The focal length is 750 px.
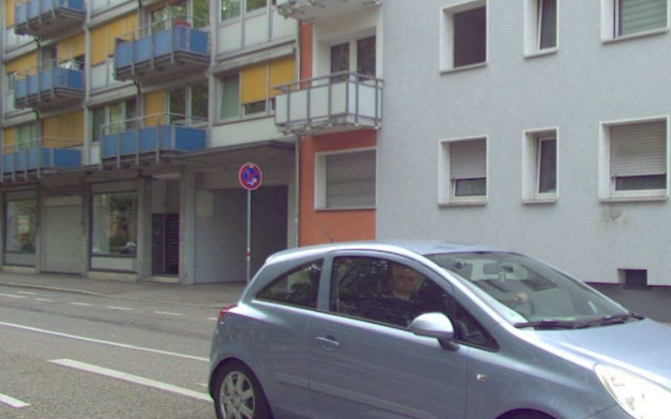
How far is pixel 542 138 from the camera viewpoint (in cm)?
1422

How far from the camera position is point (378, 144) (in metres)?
16.8

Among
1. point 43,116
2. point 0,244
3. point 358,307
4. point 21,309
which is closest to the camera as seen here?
point 358,307

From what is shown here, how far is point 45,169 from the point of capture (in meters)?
27.5

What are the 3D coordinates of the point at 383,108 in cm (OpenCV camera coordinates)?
(111, -219, 1676)

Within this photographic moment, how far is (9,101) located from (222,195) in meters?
14.8

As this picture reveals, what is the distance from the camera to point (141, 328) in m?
12.7

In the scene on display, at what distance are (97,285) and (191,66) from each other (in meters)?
7.05

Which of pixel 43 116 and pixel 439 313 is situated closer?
pixel 439 313

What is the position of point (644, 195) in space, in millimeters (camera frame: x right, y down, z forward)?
(5187, -230, 11973)

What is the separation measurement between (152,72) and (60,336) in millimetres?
13826

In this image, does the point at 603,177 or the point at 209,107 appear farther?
the point at 209,107

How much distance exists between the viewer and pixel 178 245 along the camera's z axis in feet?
76.4

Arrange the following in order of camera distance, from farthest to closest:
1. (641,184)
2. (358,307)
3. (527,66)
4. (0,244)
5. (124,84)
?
1. (0,244)
2. (124,84)
3. (527,66)
4. (641,184)
5. (358,307)

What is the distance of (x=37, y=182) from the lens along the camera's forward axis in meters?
31.3

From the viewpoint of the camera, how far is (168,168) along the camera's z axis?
2398 cm

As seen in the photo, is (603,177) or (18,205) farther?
(18,205)

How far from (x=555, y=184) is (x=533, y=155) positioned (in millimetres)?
707

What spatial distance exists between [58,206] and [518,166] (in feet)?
69.6

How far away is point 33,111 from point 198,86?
972 cm

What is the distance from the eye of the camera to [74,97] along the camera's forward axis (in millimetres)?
28487

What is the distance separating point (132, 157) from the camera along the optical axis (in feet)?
74.6

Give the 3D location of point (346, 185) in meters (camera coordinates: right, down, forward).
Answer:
(0.33, -0.54, 18.08)
